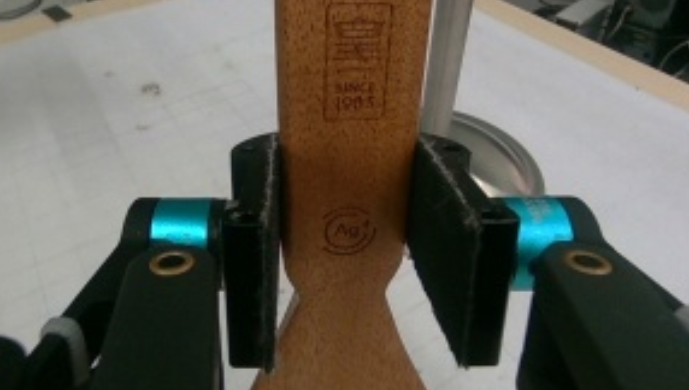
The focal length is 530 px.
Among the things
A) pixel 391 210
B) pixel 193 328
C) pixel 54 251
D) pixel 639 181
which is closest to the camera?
pixel 193 328

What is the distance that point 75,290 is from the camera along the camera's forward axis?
28.3cm

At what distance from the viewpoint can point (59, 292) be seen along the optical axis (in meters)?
0.282

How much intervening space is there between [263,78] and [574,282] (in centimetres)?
40.7

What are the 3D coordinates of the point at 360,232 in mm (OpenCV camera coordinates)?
(3, 7, 99)

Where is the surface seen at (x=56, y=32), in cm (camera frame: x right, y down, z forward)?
(-30.1, -17.0, 50.9)

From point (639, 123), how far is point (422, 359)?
0.264m

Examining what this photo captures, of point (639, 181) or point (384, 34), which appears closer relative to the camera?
point (384, 34)

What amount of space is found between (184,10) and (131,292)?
1.812 feet

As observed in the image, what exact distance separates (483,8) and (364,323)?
0.515 meters

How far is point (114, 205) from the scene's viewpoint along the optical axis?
33.0 centimetres

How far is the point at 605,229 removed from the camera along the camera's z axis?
0.327 metres

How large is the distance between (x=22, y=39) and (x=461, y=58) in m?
0.452

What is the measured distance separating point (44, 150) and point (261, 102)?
0.558 ft

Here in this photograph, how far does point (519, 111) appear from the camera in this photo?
41.5 cm

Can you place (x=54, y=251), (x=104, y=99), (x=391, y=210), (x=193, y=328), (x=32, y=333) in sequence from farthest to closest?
(x=104, y=99) > (x=54, y=251) > (x=32, y=333) > (x=391, y=210) > (x=193, y=328)

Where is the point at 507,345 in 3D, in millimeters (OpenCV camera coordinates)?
(78, 73, 270)

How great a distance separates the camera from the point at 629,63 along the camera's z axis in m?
0.469

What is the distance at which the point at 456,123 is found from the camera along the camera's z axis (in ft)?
1.296

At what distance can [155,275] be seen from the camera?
65 mm

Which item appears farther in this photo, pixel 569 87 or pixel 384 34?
pixel 569 87

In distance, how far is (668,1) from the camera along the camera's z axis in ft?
4.792

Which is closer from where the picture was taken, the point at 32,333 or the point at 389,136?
the point at 389,136
